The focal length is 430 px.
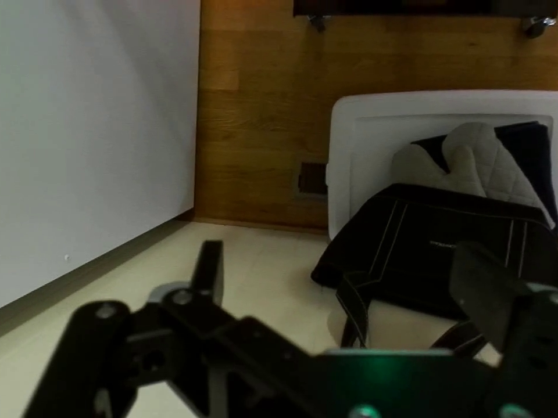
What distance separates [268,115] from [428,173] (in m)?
0.505

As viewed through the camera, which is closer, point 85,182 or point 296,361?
point 296,361

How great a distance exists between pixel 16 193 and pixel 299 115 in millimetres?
841

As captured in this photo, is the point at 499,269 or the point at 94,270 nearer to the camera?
the point at 499,269

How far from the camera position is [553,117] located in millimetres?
1034

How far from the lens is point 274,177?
1324 mm

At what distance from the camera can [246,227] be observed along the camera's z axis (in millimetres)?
1344

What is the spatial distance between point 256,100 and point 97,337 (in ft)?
4.065

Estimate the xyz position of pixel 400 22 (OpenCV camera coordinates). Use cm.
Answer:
(32.6, -50.3, 117.1)

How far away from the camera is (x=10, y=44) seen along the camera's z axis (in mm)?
559

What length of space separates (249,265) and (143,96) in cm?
46.2

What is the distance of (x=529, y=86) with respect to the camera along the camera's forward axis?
115.7 centimetres

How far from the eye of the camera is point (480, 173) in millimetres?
980

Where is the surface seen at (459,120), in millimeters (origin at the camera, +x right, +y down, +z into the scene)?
(439, -217, 1070)

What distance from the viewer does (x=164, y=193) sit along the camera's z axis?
1119mm

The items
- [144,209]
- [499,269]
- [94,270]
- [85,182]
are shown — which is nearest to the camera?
[499,269]

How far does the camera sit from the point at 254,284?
2.984 feet

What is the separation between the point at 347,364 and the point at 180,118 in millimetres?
1153

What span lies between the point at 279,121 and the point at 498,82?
1.953ft

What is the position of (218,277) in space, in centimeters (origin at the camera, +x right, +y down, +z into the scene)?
(-2.0, 2.2, 13.5)

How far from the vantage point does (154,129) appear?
3.351 feet

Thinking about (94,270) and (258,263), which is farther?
(258,263)

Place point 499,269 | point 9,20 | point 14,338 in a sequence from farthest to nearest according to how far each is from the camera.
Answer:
1. point 14,338
2. point 9,20
3. point 499,269
